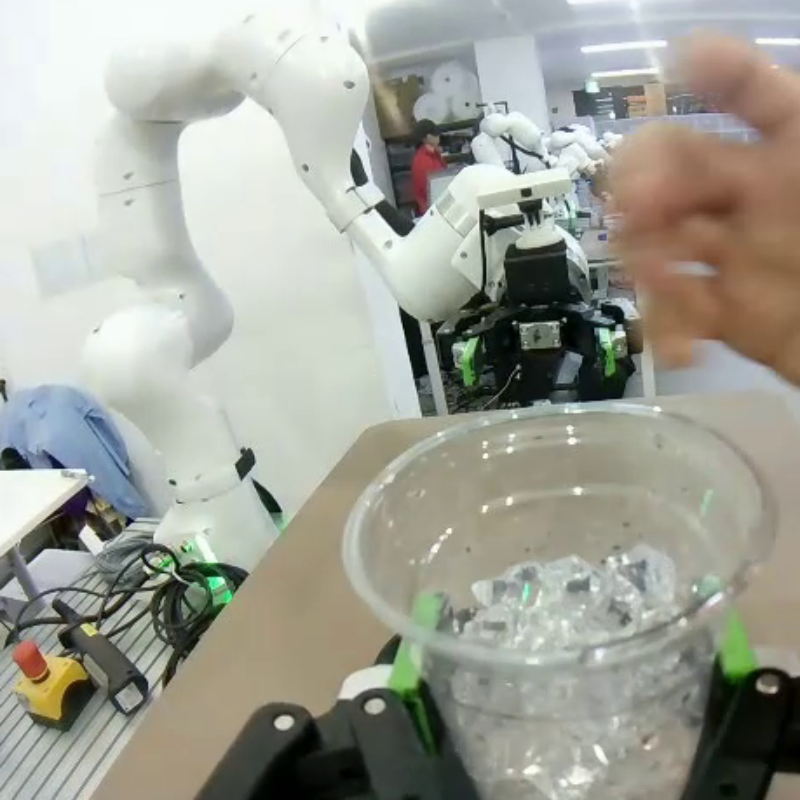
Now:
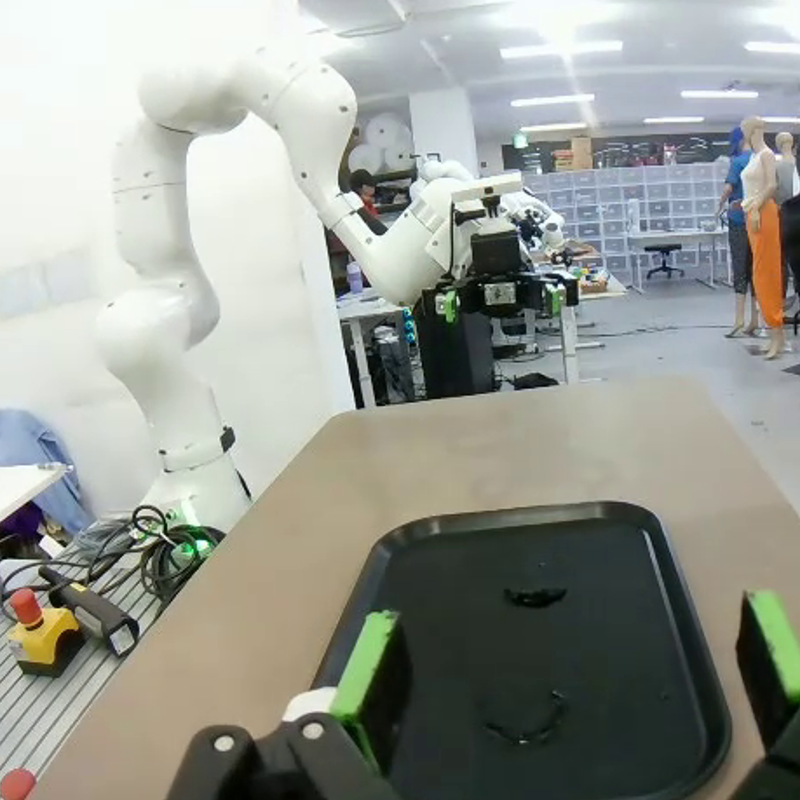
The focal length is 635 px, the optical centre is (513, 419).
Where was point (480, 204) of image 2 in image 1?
[516, 209]
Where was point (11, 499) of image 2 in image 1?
[27, 517]
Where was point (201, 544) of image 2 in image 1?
[217, 584]
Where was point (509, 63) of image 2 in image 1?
[576, 9]
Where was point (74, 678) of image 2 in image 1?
[84, 732]
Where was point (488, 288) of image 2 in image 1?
[525, 328]
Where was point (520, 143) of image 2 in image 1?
[591, 88]
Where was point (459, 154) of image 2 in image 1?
[527, 102]
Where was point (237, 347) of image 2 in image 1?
[285, 322]
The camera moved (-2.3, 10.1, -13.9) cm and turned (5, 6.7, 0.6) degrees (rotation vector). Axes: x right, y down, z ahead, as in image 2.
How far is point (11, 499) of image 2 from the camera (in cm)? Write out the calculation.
Match in image 1: (27, 517)
Lens distortion: too large to triangulate
Depth by eye ≈ 89.0 cm
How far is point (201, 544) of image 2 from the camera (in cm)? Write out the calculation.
Match in image 1: (217, 584)
Lens distortion: too large to triangulate
Depth by eye ≈ 79.8 cm
